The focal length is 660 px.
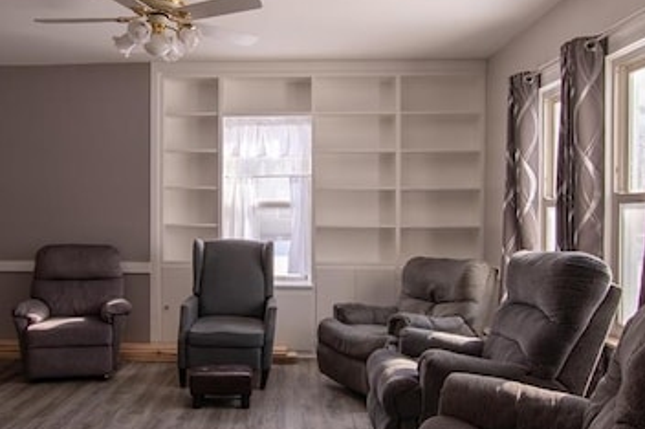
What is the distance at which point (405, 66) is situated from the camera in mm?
5932

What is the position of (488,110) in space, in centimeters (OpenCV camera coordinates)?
(142, -89, 598)

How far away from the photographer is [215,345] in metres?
4.63

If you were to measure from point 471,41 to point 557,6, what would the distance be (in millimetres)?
1018

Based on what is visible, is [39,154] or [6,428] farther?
[39,154]

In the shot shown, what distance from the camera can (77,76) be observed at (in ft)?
18.9

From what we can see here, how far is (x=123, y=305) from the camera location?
5011 mm

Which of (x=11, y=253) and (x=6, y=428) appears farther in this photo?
(x=11, y=253)

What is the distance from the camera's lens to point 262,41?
5.19m

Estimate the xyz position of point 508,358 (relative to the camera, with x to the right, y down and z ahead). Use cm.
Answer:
(83, 65, 305)

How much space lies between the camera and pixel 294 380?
504 cm

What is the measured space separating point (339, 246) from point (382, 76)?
5.09 feet

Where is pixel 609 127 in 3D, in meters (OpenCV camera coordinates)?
(1.49, -0.45, 3.69)

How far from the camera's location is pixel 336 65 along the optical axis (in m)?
5.88

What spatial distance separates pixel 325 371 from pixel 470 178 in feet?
7.61

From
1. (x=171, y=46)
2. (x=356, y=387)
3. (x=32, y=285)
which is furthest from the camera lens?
(x=32, y=285)

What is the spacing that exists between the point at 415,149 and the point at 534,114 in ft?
4.55

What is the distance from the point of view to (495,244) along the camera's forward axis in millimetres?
5687

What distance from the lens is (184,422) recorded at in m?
3.93

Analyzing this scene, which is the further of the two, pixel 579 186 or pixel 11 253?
pixel 11 253

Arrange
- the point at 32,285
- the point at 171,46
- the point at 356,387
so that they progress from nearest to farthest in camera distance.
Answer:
1. the point at 171,46
2. the point at 356,387
3. the point at 32,285

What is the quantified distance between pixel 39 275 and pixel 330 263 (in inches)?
99.2

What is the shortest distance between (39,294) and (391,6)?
353 centimetres
